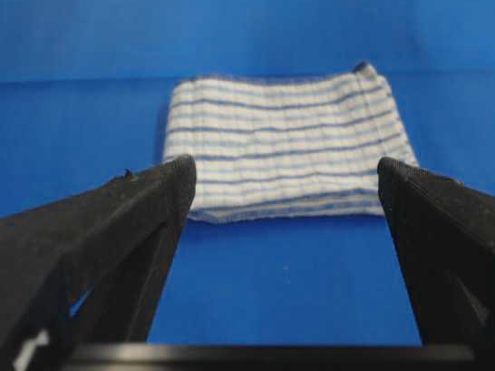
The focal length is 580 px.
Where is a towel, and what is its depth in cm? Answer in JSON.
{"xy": [286, 147], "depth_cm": 44.1}
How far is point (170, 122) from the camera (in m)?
0.450
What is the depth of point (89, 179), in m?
0.432
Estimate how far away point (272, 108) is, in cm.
47.3
